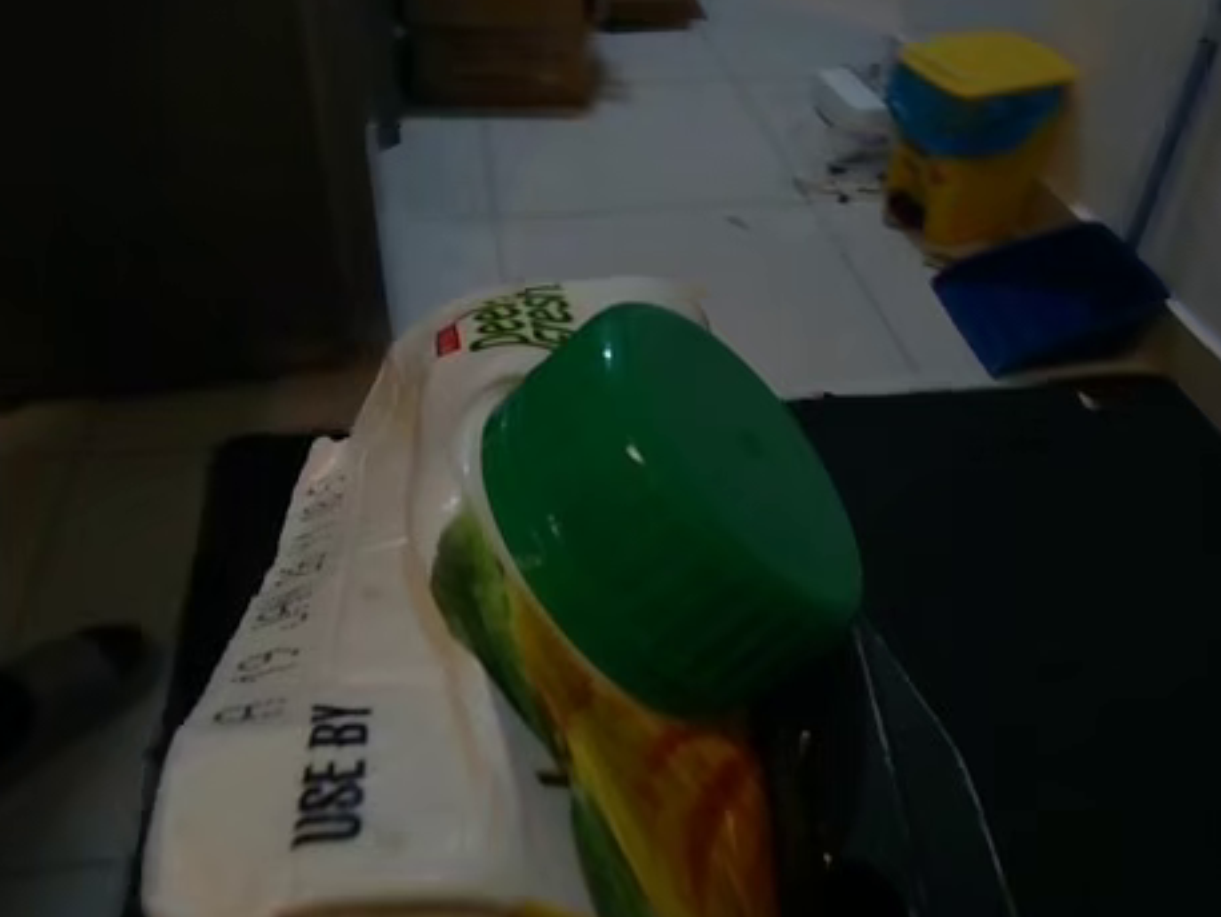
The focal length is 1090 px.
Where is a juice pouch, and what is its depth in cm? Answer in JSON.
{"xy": [425, 758], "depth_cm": 6.2}
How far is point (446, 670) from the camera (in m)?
0.064
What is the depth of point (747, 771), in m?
0.069
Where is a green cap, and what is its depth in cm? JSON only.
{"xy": [667, 507], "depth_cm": 6.6}
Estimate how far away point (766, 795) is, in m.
0.069
